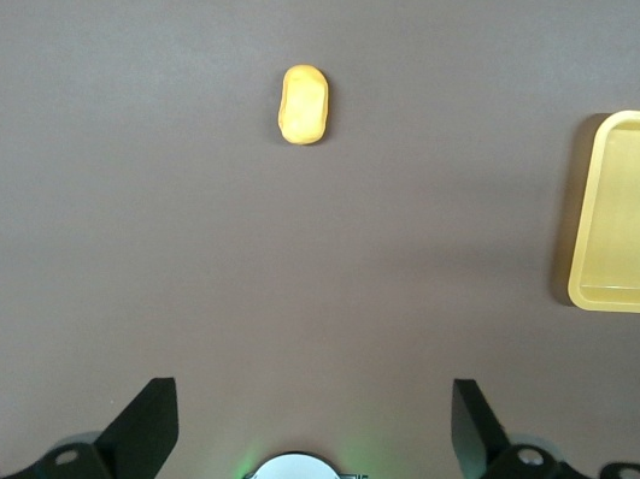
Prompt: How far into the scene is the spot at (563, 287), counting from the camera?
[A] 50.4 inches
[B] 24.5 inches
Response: B

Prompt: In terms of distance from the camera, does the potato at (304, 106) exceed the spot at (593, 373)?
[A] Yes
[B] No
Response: B

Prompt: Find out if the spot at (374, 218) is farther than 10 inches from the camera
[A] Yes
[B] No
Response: A

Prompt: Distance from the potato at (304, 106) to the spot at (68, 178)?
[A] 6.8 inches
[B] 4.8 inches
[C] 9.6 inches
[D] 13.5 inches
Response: D

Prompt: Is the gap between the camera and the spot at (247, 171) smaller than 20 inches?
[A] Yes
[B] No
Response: B

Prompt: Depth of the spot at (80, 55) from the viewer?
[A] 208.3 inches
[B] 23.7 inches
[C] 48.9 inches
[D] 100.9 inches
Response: B

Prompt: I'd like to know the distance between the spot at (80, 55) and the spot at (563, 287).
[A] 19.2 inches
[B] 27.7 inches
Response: B

